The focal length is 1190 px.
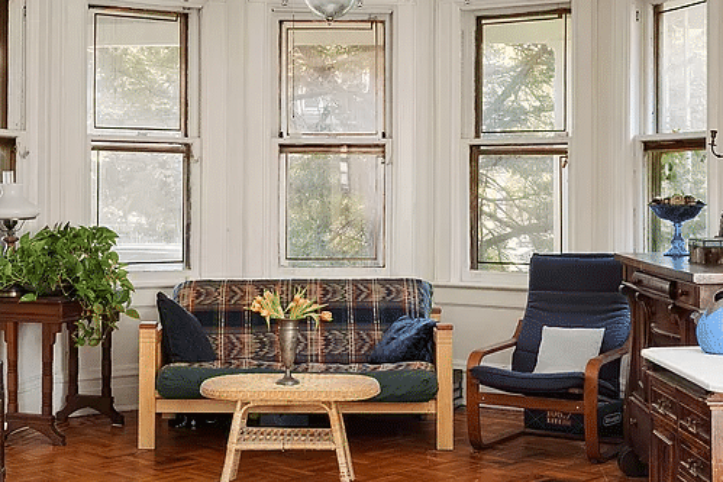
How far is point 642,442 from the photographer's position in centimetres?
572

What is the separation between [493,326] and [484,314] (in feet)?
0.30

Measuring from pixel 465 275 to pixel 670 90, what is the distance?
69.8 inches

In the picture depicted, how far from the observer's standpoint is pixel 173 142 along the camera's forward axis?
7.49 metres

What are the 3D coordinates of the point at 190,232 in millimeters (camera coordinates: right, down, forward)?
(-1097, -57, 7588)

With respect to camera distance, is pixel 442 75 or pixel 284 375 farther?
pixel 442 75

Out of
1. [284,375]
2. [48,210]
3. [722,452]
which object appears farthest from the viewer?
[48,210]

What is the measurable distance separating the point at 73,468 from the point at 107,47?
9.28 ft

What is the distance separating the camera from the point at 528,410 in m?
6.78

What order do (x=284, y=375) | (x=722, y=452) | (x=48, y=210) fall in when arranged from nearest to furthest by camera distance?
(x=722, y=452) → (x=284, y=375) → (x=48, y=210)

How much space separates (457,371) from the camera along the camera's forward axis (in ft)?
24.9

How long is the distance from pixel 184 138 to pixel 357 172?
1142mm

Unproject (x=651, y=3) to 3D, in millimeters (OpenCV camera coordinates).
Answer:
(1655, -1363, 6855)

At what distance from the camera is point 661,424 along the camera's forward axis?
3.70 metres

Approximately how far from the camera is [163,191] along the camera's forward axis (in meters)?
7.55

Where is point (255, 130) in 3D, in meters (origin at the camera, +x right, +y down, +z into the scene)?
(-0.68, -0.71, 7.63)

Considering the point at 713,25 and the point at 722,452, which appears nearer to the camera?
the point at 722,452

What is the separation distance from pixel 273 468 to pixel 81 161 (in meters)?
2.40

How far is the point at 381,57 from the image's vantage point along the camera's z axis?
25.4ft

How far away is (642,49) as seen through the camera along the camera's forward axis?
6.88 metres

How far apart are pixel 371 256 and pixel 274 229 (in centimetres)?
67

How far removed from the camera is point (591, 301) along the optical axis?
660 cm
